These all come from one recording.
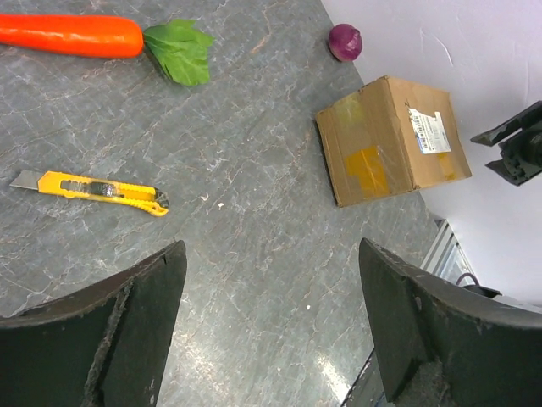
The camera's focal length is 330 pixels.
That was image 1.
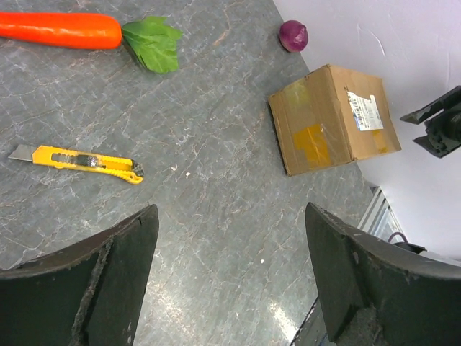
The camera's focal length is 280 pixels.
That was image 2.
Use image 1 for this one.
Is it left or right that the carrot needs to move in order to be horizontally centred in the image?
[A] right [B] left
[A]

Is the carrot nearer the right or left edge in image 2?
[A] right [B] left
[B]

